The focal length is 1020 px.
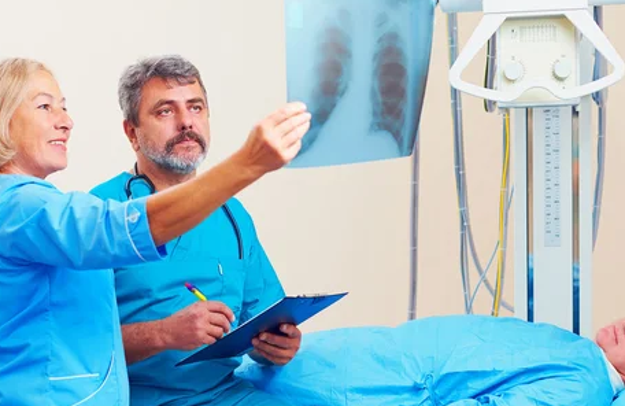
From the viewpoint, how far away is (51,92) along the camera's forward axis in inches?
66.4

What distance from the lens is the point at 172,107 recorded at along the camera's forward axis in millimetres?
2189

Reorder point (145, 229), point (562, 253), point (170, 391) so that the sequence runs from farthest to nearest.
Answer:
point (562, 253) > point (170, 391) > point (145, 229)

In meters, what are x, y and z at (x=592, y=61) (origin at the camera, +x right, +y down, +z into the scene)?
(0.63, -0.32, 2.27)

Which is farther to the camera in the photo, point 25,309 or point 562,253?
point 562,253

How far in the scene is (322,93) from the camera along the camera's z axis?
2.23 meters

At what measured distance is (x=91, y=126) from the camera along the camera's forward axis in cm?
368

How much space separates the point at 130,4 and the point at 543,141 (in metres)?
1.86

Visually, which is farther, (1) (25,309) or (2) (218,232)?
(2) (218,232)

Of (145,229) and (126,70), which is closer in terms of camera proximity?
(145,229)

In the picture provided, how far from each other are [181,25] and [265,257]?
5.27ft

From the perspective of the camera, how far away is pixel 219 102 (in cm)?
368

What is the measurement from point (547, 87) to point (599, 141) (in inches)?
19.2

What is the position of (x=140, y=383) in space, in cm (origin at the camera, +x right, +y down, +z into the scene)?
(-34, 36, 202)

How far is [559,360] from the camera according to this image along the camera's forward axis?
215cm

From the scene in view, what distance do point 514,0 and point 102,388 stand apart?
43.7 inches

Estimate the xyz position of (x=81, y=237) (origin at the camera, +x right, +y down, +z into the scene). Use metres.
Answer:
(-0.33, 0.05, 1.44)

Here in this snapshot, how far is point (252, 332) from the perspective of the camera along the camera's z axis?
194 cm

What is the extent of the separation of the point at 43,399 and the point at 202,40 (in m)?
2.26

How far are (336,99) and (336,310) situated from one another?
1.69m

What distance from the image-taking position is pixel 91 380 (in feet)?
5.30

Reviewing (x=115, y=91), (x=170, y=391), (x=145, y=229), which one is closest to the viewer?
(x=145, y=229)

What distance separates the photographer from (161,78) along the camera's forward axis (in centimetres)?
219
